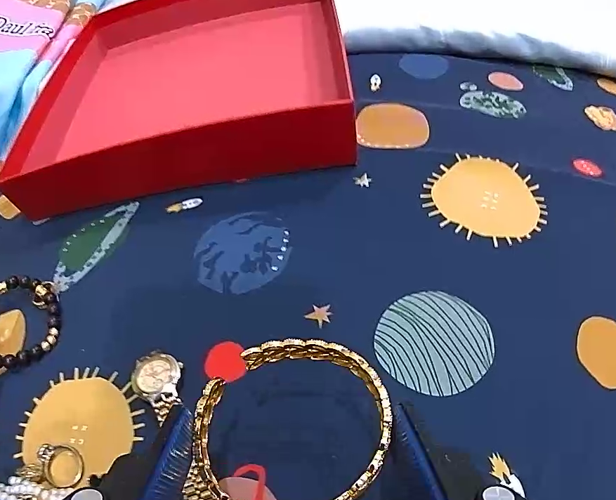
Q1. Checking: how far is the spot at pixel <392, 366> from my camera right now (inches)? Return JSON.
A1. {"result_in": 6.5}

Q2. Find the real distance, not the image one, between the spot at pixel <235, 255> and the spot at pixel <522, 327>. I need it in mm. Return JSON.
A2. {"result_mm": 139}

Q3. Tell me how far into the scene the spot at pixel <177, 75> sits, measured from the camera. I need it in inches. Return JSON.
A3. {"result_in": 13.5}

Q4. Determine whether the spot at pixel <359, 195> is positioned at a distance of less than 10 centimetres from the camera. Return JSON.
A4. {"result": false}

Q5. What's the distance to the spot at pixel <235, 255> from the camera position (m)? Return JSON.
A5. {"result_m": 0.215}

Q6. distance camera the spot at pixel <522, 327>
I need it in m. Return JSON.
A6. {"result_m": 0.167}

